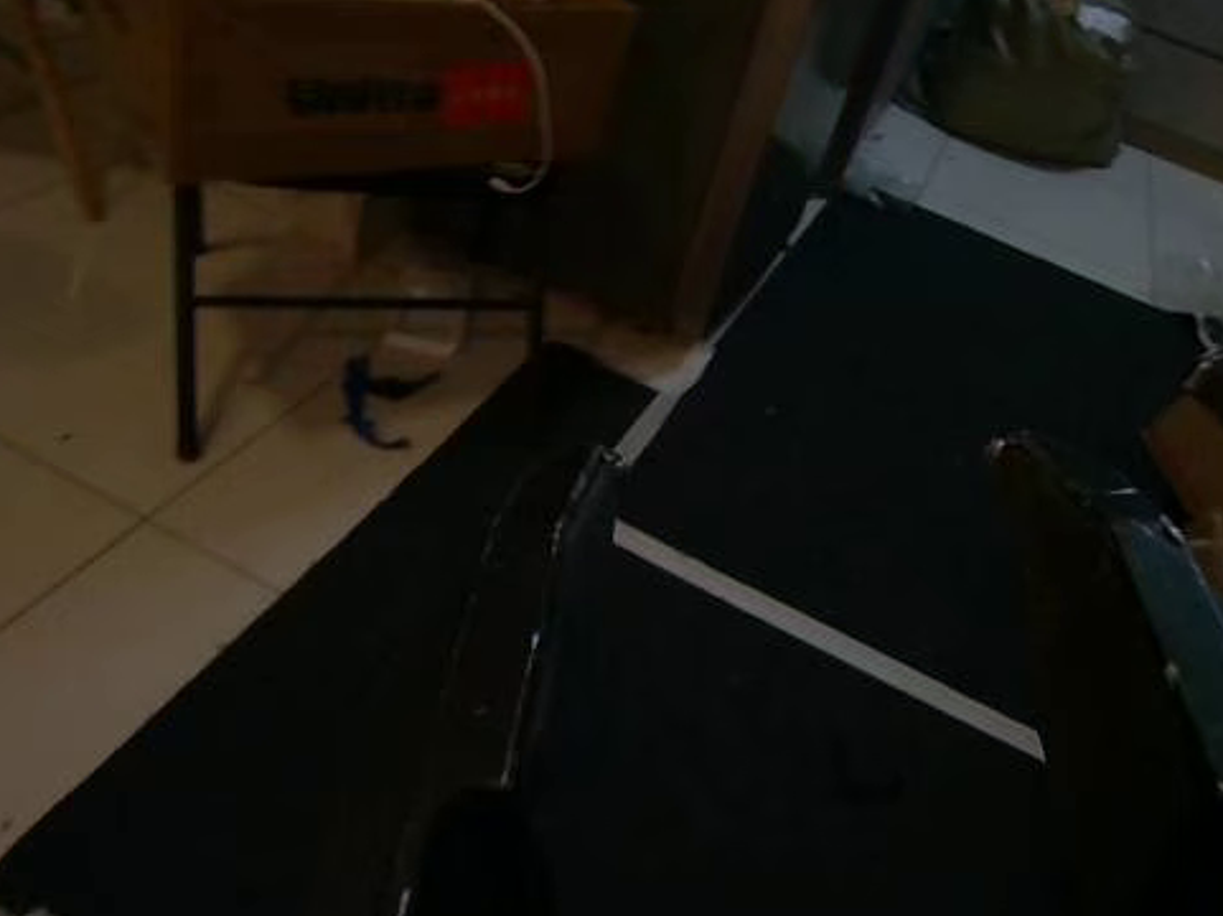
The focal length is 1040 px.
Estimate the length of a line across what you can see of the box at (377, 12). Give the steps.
True span ≈ 48.8 cm
Opposite edges: (92, 22), (628, 5)
Apparent span = √((628 - 92)² + (22 - 5)²) = 536 px
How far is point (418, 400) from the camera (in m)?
1.267
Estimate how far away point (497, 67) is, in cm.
96.2
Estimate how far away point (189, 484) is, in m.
1.079
